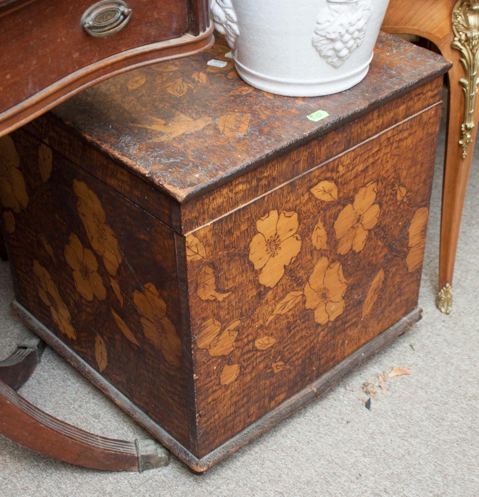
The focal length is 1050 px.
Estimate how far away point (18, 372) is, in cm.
176.5
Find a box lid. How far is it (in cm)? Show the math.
Position in the image: (225, 114)
Edge pixels: (76, 132), (449, 66)
Span in pixels = √((449 - 76)² + (132 - 66)²) = 379 px
Real span ≈ 52.8 cm
Distance = focal length × real span / span in pixels = 1050 × 52.8 / 379 = 146.3 cm
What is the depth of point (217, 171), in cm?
137.4
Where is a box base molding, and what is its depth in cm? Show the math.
Position in the image: (247, 431)
Edge pixels: (32, 330), (420, 318)
Span in pixels = √((420 - 32)² + (330 - 318)²) = 388 px
Real span ≈ 63.7 cm
Distance = focal length × real span / span in pixels = 1050 × 63.7 / 388 = 172.4 cm
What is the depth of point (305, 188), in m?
1.493
